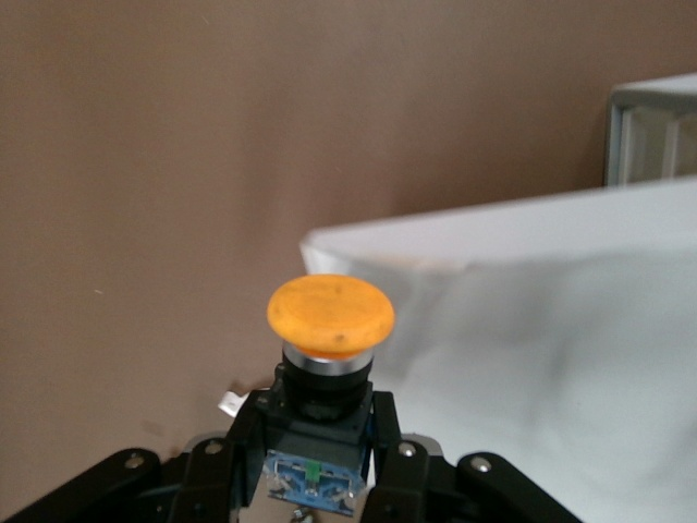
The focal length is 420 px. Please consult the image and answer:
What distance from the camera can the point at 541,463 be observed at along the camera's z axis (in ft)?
0.686

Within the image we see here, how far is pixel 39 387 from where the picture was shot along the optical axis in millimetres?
567

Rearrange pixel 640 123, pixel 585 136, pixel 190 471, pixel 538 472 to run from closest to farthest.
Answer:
pixel 190 471
pixel 538 472
pixel 640 123
pixel 585 136

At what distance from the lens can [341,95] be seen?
36.0 cm

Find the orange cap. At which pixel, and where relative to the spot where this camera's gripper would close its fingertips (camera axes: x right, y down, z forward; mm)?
(330, 316), offset (5, -44, -41)

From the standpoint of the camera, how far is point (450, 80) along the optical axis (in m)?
0.343

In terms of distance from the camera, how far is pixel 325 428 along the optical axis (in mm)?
130

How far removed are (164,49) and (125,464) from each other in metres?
0.366

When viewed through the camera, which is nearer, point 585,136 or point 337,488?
point 337,488

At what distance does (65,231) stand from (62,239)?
0.46 inches

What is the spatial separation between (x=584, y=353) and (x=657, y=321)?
0.104 ft

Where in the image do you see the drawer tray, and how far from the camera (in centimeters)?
[543, 339], 19.0 centimeters

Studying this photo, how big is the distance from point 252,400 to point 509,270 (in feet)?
0.372

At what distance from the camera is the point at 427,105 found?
1.161 ft

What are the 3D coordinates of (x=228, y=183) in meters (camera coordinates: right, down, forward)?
(-0.120, -0.077, 0.409)

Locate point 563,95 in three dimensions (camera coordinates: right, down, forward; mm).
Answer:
(171, -135, 336)

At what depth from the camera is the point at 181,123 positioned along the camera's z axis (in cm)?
39.1

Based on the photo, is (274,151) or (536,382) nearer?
(536,382)

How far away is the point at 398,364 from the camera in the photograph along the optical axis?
8.03 inches
